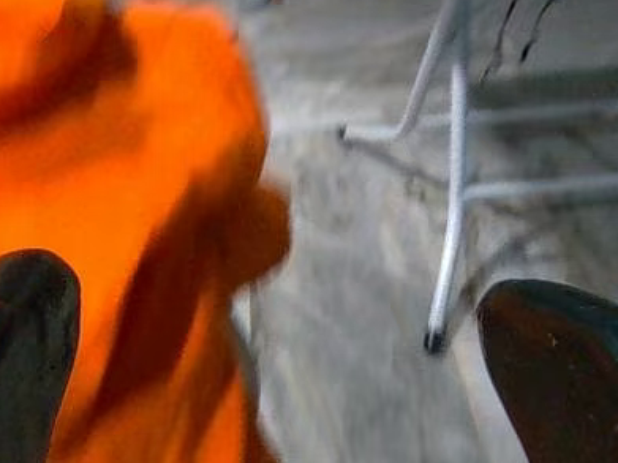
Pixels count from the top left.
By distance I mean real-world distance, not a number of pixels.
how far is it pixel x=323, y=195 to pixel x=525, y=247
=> around 0.378 meters
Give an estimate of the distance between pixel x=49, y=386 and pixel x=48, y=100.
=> around 0.172 meters
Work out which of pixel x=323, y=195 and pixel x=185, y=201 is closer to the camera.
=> pixel x=185, y=201
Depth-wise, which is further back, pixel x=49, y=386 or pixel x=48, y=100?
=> pixel x=48, y=100
